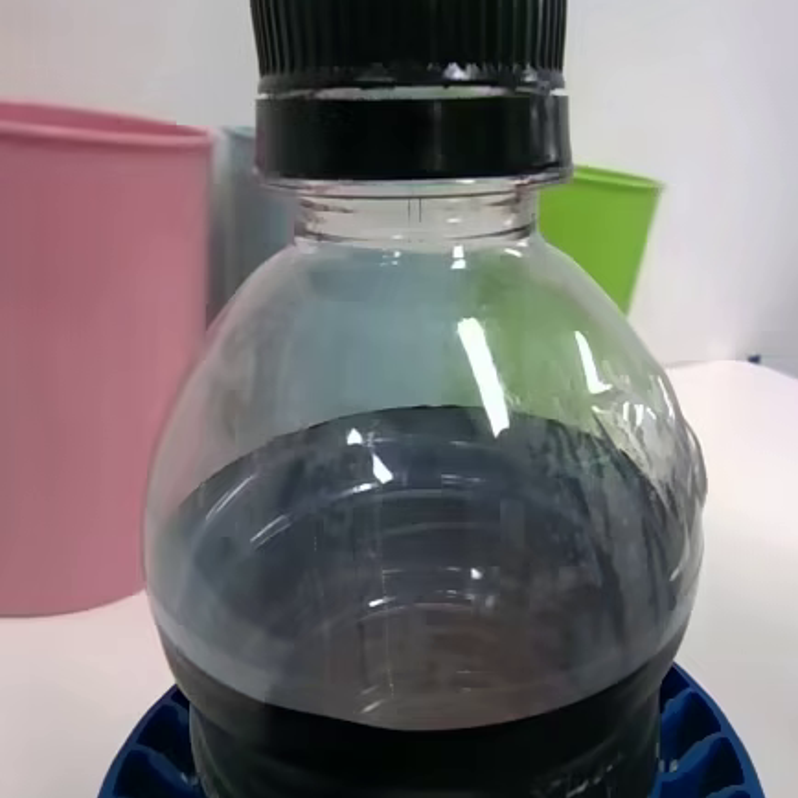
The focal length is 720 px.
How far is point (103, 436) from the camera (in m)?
0.324
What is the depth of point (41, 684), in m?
0.308
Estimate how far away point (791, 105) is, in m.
0.784
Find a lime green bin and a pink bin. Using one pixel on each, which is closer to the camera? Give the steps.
Lime green bin: pixel (607, 227), depth ≈ 49.9 cm
Pink bin: pixel (83, 357), depth ≈ 30.3 cm
Comparison: 30.3 < 49.9
Answer: pink bin
